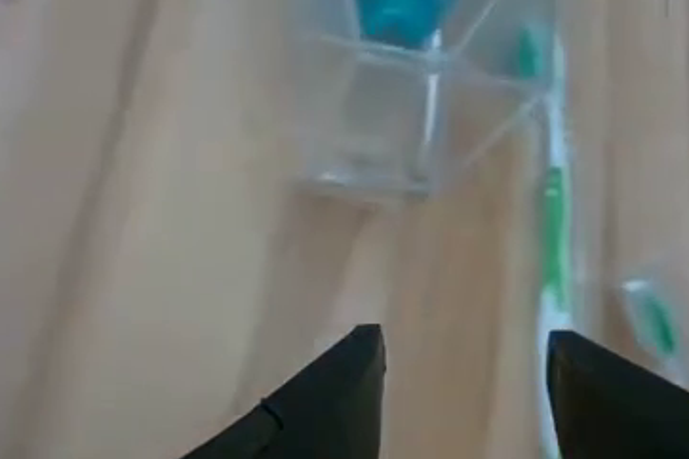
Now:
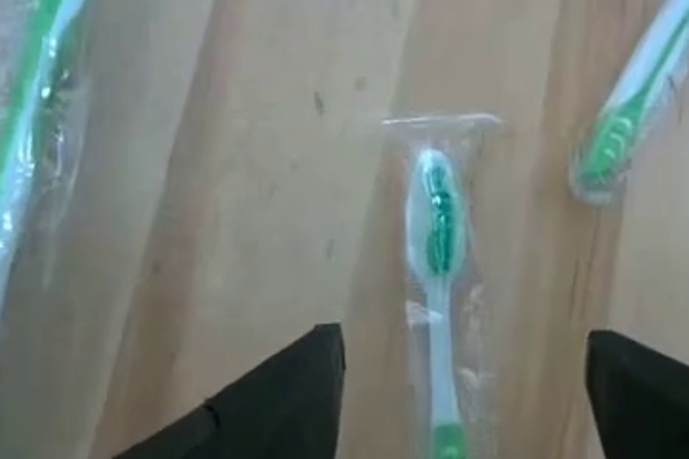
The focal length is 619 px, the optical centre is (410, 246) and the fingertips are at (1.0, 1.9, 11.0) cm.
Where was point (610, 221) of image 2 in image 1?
out of view
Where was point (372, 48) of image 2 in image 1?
[674, 201]
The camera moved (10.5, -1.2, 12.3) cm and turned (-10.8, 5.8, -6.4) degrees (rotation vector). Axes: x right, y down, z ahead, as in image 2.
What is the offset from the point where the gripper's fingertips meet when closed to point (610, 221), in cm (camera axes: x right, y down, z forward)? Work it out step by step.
Same point in image 1: out of view, so can't triangulate
Estimated depth ~ 18.9 cm
Right of the camera = (x - centre x) * depth / focal length = (610 - 410) * 18.9 / 619 = 6.1 cm
Down from the camera = (y - centre y) * depth / focal length = (221 - 246) * 18.9 / 619 = -0.8 cm
Offset = (right, down, depth) - fingertips = (6.1, -0.8, 18.9) - (1.0, 1.9, 11.0) = (5.1, -2.7, 7.9) cm
If I closed now, would that point be between the fingertips? no
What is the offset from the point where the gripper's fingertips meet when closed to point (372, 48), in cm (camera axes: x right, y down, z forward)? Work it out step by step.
Same point in image 1: (674, 201)
Lens distortion: small
Without the rotation = (674, 201) rotated by (10.8, -5.8, 6.4) degrees = (618, 111)
Shift in x = 618 - 372 = 246 px
Pixels from centre = 618 - 410 = 208 px
Depth = (focal length * move right - pixels from centre * move ahead) / shift = (619 * 10.5 - 208 * 12.3) / 246 = (6499.5 - 2558.4) / 246 = 3941.1 / 246 = 16.0 cm
Right of the camera = (x - centre x) * depth / focal length = (372 - 410) * 16.0 / 619 = -1.0 cm
Down from the camera = (y - centre y) * depth / focal length = (48 - 246) * 16.0 / 619 = -5.1 cm
Offset = (right, down, depth) - fingertips = (-1.0, -5.1, 16.0) - (1.0, 1.9, 11.0) = (-2.0, -7.0, 5.0) cm
If I closed now, would that point be between the fingertips? no
